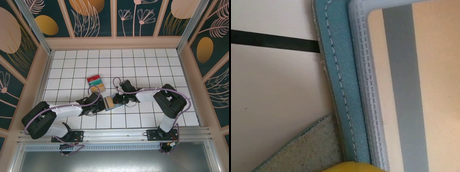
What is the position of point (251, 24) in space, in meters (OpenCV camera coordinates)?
(-0.027, -0.018, 0.073)

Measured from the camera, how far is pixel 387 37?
0.083 m

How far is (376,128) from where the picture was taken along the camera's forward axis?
87 mm

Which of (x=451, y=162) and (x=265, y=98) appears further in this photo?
(x=451, y=162)

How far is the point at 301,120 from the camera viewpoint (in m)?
0.085

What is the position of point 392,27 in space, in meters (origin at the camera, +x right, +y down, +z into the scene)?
(0.016, -0.020, 0.083)

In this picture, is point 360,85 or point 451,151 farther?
point 451,151

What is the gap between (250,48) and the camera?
0.243 feet

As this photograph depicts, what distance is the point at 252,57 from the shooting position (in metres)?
0.075

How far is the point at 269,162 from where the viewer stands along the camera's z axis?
0.264 ft

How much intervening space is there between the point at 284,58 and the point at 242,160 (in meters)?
0.034

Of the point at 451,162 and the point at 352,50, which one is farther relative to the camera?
the point at 451,162

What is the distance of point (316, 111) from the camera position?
8.7 centimetres

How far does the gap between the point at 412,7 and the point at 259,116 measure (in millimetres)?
63

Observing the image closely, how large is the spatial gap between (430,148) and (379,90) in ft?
0.123

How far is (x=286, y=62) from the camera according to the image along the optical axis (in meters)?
0.079

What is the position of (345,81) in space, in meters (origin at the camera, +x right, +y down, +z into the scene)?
(0.000, -0.001, 0.083)

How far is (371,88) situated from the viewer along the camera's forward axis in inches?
3.28

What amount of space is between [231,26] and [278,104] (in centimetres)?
2.7

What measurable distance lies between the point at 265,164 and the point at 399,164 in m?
0.048
